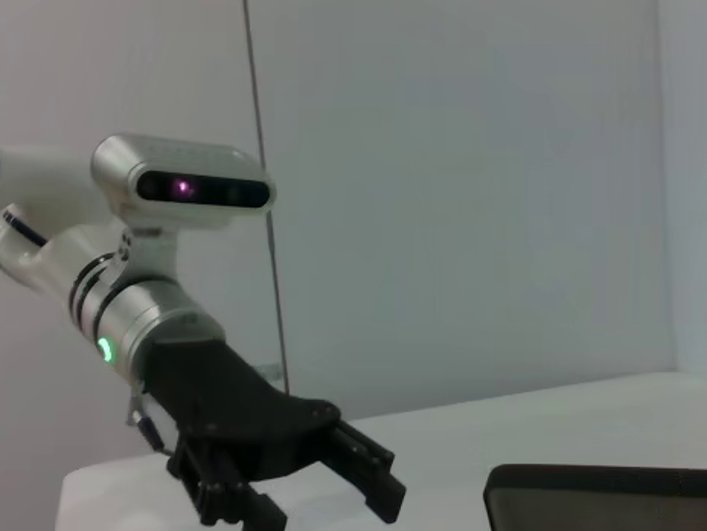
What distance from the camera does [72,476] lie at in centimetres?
77.2

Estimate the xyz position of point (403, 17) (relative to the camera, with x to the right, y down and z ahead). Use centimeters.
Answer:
(4.7, -23.4, 88.3)

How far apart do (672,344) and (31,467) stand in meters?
0.654

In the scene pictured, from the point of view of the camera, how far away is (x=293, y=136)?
874 millimetres

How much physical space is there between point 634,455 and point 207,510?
0.390m

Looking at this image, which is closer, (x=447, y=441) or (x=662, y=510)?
(x=662, y=510)

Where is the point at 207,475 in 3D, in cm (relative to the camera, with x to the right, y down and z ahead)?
(-6.7, 9.6, 42.5)

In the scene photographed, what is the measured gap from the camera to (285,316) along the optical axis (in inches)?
35.20

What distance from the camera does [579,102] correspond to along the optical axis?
3.060 ft

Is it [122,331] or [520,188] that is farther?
[520,188]

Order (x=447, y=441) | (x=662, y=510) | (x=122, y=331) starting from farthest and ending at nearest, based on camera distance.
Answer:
(x=447, y=441) > (x=122, y=331) > (x=662, y=510)

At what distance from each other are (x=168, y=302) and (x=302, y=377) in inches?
15.88

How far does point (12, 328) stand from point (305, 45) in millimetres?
368

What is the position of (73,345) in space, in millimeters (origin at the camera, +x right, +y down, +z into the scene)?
(-254, 73, 860)

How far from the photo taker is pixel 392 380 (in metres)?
0.921

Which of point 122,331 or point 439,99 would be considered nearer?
point 122,331

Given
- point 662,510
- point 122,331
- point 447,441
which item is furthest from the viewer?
point 447,441

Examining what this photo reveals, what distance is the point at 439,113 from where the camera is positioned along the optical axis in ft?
2.956

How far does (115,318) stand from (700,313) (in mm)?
626

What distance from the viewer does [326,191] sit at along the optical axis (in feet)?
2.910

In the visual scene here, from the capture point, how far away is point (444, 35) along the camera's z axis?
0.895 meters

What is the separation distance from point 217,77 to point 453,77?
225mm

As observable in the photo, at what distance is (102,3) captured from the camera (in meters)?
0.821
